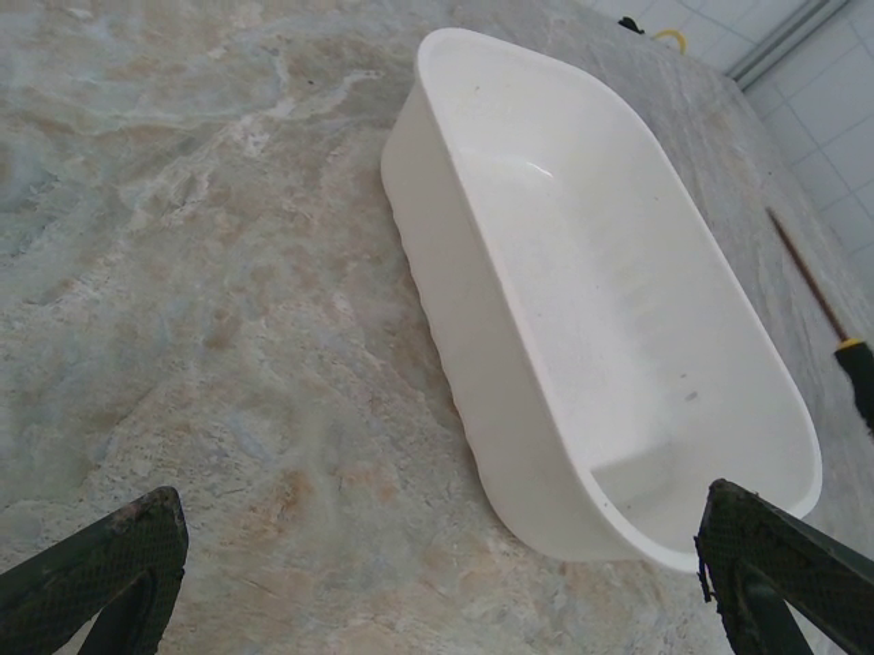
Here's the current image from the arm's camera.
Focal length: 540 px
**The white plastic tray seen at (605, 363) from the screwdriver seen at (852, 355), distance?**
About 15.1 cm.

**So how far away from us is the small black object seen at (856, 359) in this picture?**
About 30.6 cm.

